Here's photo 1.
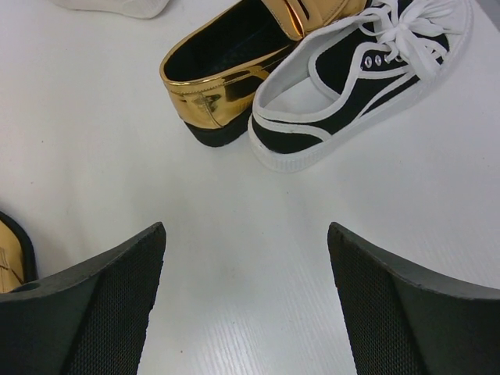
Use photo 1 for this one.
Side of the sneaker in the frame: right.
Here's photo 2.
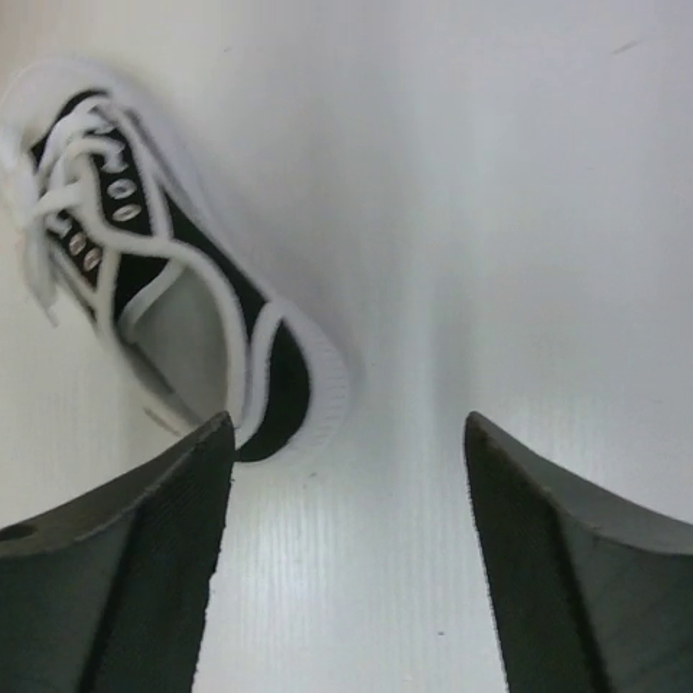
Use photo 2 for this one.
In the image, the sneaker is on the left.
